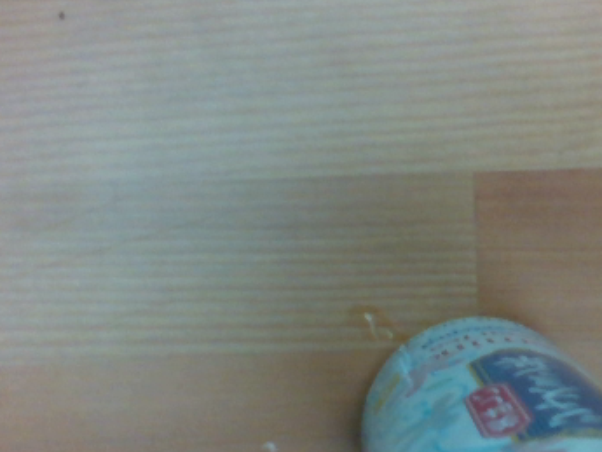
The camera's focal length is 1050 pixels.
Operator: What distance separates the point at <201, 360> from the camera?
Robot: 0.260 m
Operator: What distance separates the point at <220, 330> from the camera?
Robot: 0.260 m
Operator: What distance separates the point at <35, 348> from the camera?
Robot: 0.260 m
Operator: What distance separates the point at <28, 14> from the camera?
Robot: 0.258 m
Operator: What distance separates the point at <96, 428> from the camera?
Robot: 0.261 m
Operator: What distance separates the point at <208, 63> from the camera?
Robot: 0.258 m
